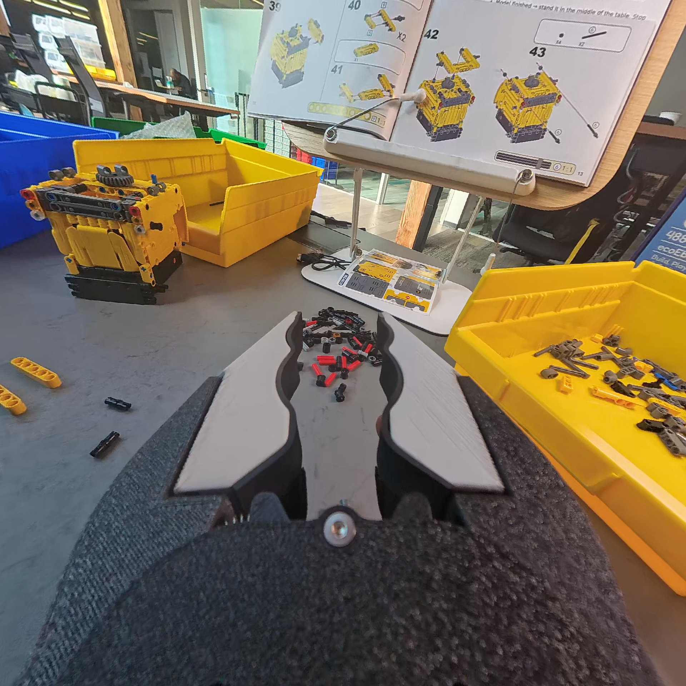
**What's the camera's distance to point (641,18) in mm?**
237mm

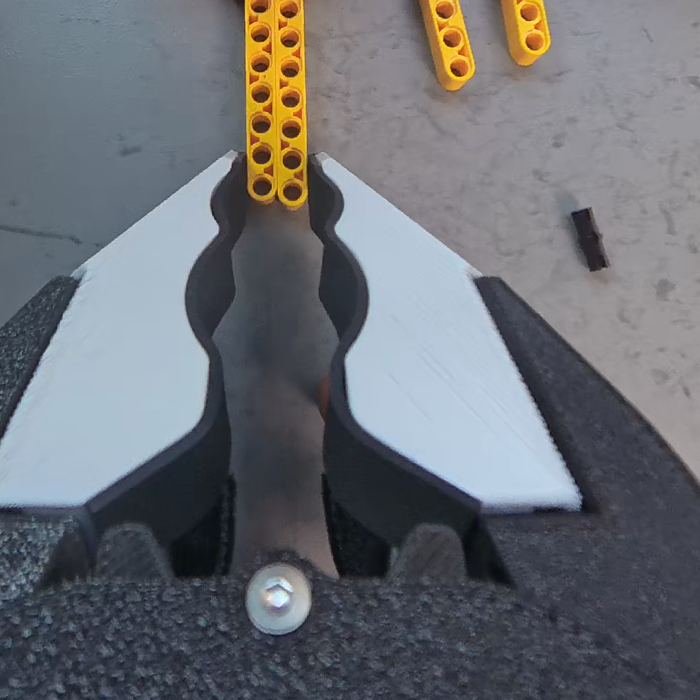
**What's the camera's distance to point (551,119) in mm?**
155mm

